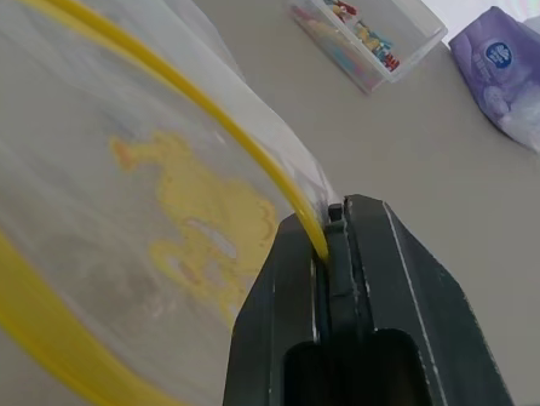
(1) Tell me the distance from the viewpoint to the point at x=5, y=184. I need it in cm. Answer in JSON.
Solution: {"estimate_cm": 12.9}
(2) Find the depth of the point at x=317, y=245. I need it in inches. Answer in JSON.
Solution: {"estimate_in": 3.0}
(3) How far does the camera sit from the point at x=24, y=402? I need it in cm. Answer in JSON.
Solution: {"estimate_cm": 11.9}
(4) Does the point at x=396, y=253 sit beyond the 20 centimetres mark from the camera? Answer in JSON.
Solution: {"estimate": false}
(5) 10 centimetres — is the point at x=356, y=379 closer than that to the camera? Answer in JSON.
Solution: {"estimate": true}
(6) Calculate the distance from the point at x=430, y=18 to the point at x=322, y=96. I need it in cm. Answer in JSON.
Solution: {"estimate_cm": 15.0}
